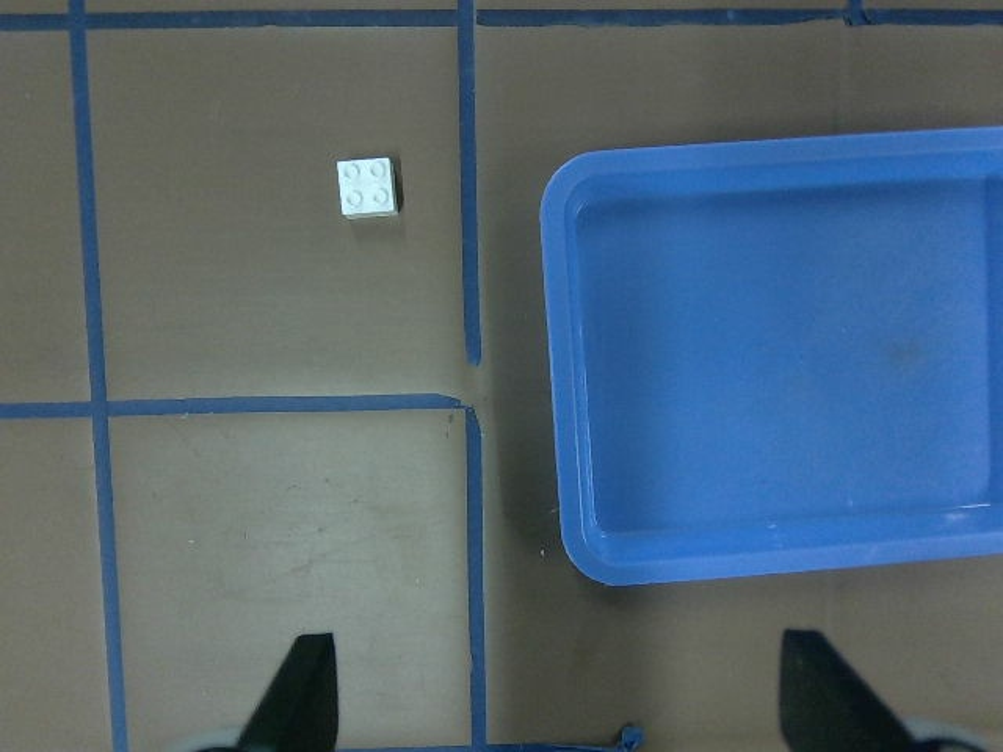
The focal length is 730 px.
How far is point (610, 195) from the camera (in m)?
0.46
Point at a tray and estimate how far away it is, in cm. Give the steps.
Location: (774, 312)
Edge pixels: (769, 142), (796, 570)
Span in the image = sqrt((796 - 769)**2 + (570 - 142)**2) = 429 px
Actual span ~ 26.3 cm
Depth = focal length * actual span / span in the image = 730 * 26.3 / 429 = 44.8 cm
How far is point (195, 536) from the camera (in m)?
0.47
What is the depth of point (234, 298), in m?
0.46
